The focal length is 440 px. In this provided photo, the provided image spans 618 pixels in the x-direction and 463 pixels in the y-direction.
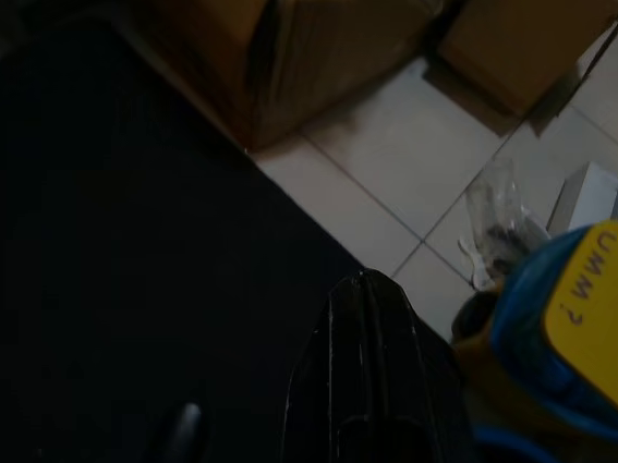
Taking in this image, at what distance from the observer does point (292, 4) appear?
1.650ft

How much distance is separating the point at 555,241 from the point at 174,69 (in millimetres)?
737

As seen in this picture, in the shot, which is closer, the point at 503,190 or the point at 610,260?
the point at 610,260

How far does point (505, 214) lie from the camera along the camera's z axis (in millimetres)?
862

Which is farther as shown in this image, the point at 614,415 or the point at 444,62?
the point at 444,62

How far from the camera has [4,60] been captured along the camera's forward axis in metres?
0.80

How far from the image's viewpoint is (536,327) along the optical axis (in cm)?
54.4

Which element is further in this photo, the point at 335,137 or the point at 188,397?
the point at 335,137

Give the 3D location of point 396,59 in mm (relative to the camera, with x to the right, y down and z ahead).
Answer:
(183, -360, 910)

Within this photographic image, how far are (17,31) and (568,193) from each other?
1.09 meters

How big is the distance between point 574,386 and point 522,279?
0.554 ft

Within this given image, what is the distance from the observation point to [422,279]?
81.4cm

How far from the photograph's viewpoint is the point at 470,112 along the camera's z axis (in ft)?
3.23

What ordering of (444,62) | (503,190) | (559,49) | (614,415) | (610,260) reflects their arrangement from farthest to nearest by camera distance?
1. (444,62)
2. (503,190)
3. (559,49)
4. (610,260)
5. (614,415)

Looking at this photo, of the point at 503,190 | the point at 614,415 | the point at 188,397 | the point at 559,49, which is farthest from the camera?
the point at 503,190

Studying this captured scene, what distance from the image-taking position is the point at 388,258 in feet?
2.66

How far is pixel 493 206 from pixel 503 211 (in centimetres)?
2.2

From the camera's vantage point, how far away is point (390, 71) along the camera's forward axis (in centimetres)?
96.9

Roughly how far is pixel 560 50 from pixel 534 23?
0.230 ft

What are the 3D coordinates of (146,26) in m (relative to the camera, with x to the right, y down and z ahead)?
(-0.302, -0.381, 0.816)

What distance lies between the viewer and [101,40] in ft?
2.79

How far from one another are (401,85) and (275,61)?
1.545ft

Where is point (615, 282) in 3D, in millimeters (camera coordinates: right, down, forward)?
(393, 66, 557)
